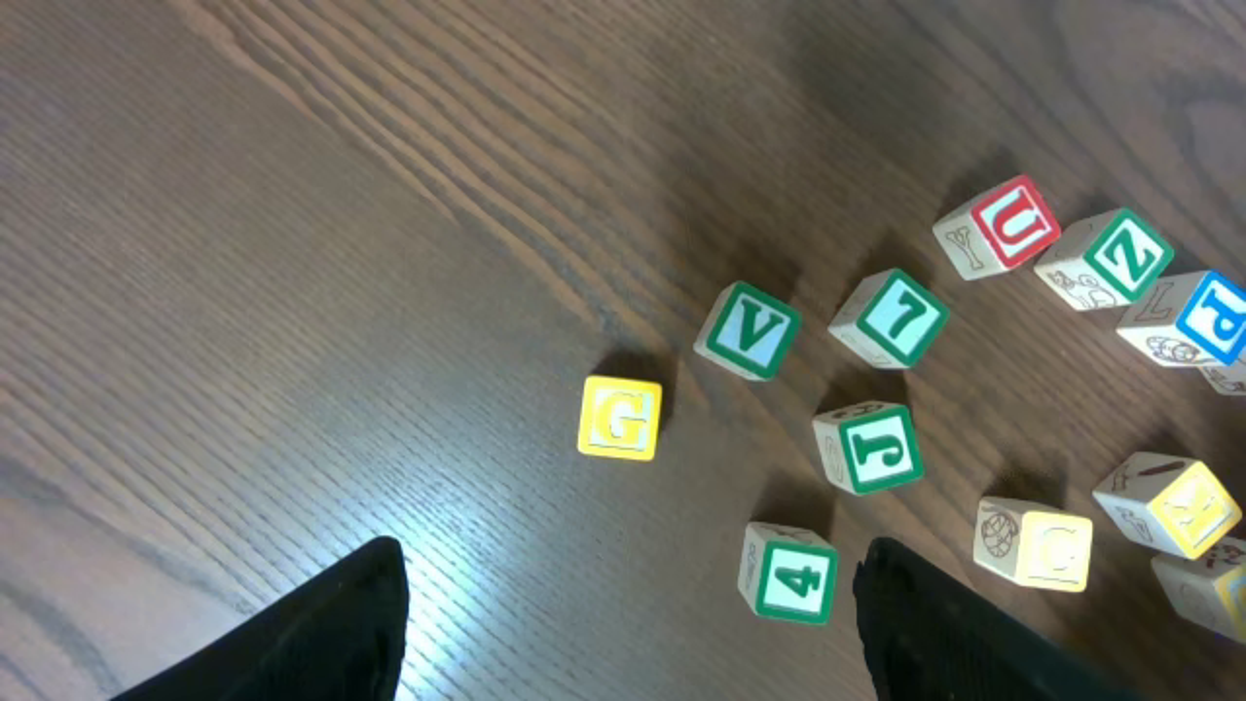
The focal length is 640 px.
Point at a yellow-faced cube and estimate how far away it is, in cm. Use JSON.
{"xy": [620, 409], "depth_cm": 24.5}
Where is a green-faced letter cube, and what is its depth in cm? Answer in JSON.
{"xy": [867, 437], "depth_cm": 25.0}
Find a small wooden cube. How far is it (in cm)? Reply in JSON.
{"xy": [789, 561], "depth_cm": 24.6}
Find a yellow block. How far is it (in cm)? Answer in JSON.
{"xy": [1196, 509], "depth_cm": 25.5}
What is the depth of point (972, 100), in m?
0.289
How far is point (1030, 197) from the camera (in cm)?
25.7
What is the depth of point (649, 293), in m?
0.277
